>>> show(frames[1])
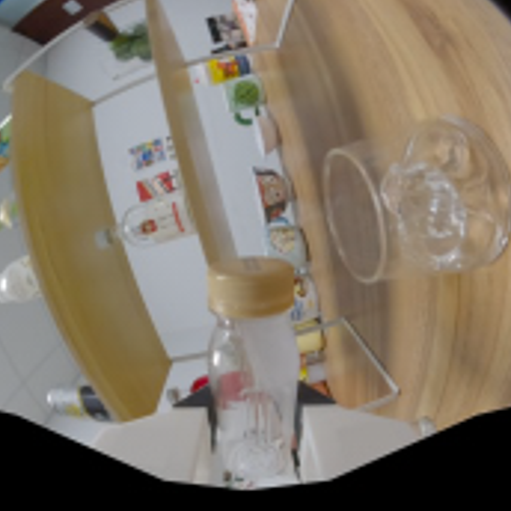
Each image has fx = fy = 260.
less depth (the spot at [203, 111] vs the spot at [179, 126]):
The spot at [179, 126]
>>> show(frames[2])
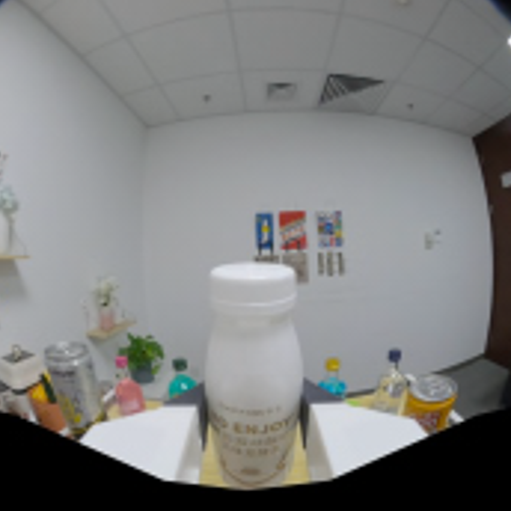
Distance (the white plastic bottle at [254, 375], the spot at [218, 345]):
0.7in
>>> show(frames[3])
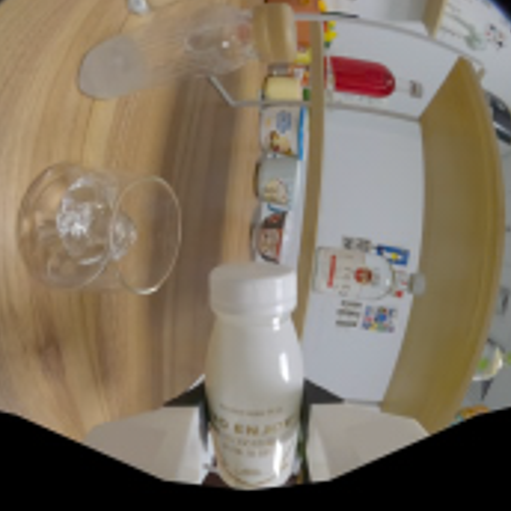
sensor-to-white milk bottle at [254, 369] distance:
3.6in
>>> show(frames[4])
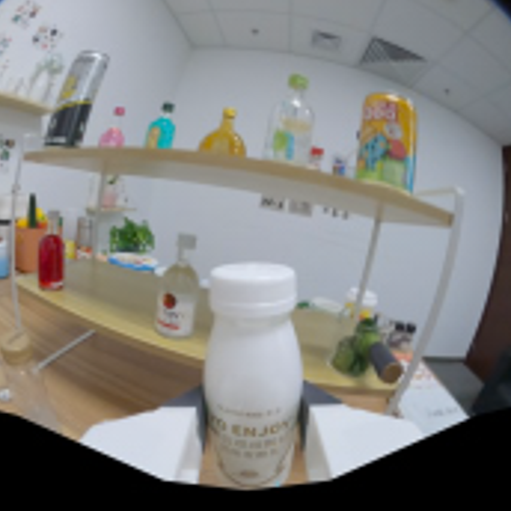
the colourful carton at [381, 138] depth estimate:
7.0in
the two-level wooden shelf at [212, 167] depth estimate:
7.6in
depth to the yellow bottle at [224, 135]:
12.1in
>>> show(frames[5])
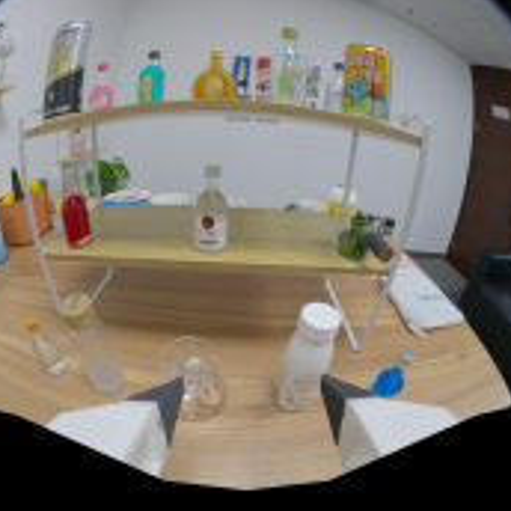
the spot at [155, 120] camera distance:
69.3in
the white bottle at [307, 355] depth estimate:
9.2in
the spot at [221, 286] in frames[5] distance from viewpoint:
20.4in
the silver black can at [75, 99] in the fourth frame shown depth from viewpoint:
8.1in
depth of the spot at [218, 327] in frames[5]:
16.2in
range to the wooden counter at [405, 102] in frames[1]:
5.1in
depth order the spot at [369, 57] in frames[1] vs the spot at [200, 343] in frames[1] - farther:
The spot at [200, 343] in frames[1]
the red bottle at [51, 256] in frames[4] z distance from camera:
9.4in
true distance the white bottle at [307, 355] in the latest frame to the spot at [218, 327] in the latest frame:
8.3in
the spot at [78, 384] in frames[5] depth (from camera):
10.5in
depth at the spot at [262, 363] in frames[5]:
14.0in
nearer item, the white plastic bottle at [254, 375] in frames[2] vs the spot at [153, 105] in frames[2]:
The white plastic bottle at [254, 375] in frames[2]
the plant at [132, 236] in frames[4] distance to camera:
54.2in
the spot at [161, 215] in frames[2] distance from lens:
80.6in
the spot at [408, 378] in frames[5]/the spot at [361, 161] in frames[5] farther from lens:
The spot at [361, 161] in frames[5]
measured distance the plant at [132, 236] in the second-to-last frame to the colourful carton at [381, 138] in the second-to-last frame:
57.0in
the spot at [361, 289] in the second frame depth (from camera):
77.4in
